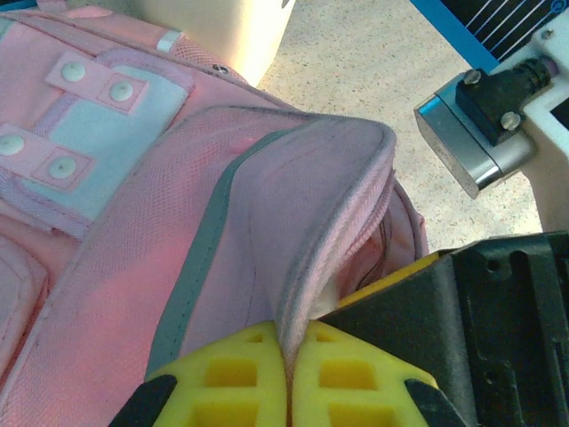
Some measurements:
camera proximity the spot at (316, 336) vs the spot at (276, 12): The spot at (316, 336).
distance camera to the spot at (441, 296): 82 millimeters.
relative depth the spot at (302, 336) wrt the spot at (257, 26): -199 millimeters.
